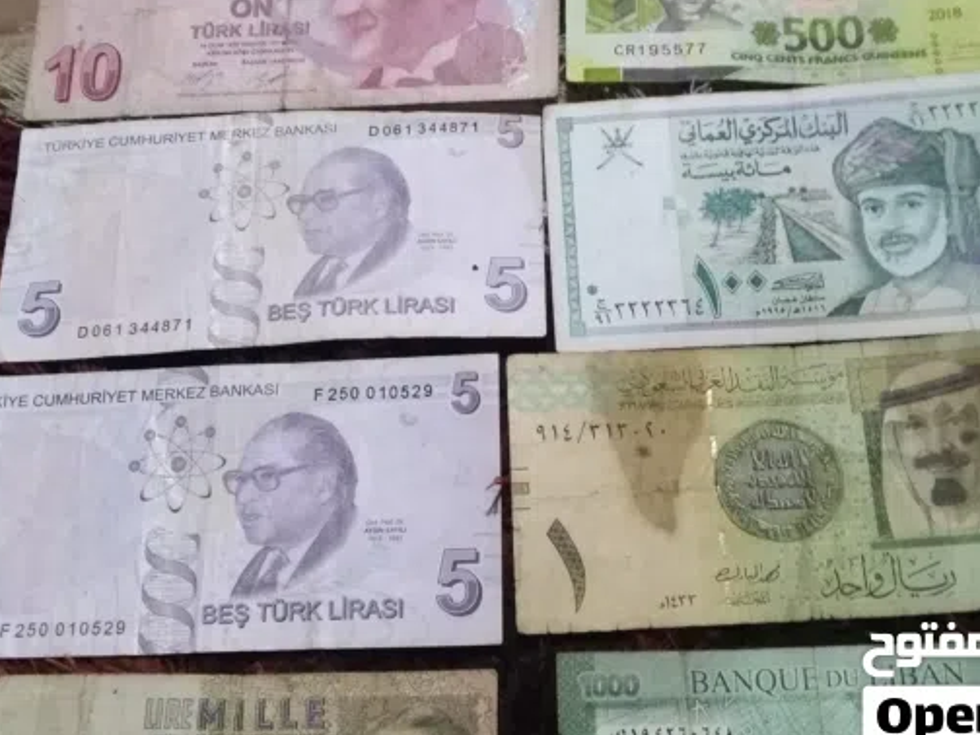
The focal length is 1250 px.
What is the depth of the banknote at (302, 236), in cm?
30.0
